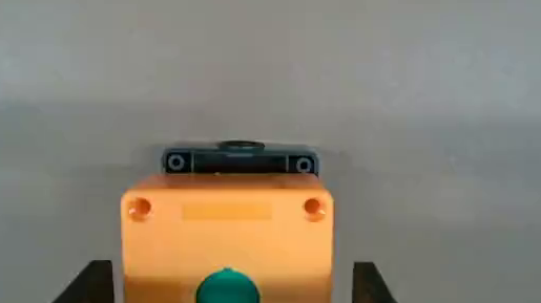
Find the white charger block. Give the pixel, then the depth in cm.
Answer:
I can't tell, because I don't see any white charger block.
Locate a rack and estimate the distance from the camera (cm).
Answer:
I can't tell, because I don't see any rack.
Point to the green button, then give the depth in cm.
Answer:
(228, 297), 13.2 cm
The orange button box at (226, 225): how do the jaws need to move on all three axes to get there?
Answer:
To get to the orange button box at (226, 225): 0.1 cm left, 2.5 cm up and 2.2 cm back.
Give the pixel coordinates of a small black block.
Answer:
(240, 163)
